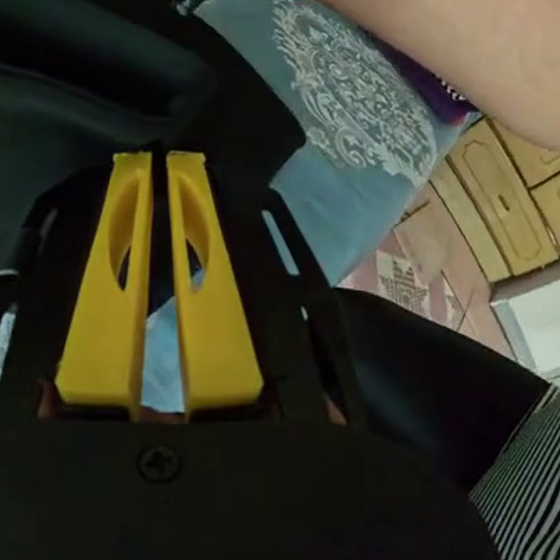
Q: How far away does the spot at pixel (328, 200) sit from the point where this was shot (cm)?
A: The camera is 66.6 centimeters from the spot at pixel (328, 200).
Q: Tell me the distance between the camera and the spot at pixel (285, 81). [cm]
A: Approximately 67.4 centimeters.
Q: Give me the depth of the spot at pixel (321, 167). [cm]
A: Looks like 67.2 centimeters.
Q: Estimate depth: the spot at pixel (336, 173). [cm]
A: Approximately 69.2 centimeters.
Q: Now find how far the spot at pixel (328, 200) is from the spot at pixel (285, 81). [cm]
A: That's roughly 24.1 centimeters.
Q: how much behind the spot at pixel (288, 113) is the spot at pixel (345, 153)
[cm]
A: 10.6 centimeters more distance.
Q: how far the spot at pixel (285, 164) from the spot at pixel (321, 167)
[cm]
A: Best guess: 8.6 centimeters.
